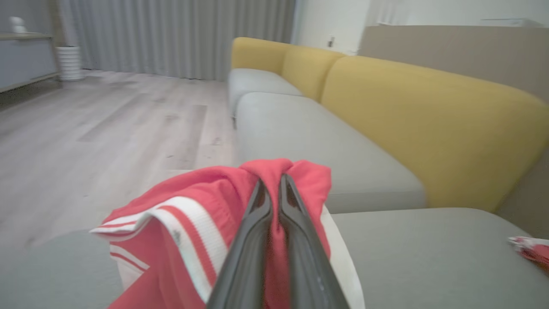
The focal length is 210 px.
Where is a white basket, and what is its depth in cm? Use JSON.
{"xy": [67, 53], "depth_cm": 213.6}
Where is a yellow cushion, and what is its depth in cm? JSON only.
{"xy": [460, 125], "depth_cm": 65.0}
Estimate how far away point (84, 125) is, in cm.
144.5
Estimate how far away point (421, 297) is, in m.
0.306
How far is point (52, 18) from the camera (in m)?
2.028
